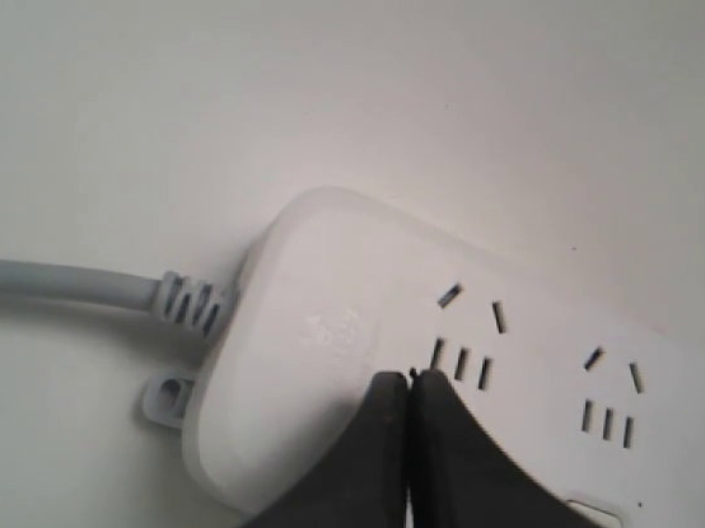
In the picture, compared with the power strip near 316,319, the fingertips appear lower.
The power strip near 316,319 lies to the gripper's left.
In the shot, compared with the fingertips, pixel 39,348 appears higher.
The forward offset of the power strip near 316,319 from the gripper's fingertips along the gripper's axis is 2.5 centimetres.
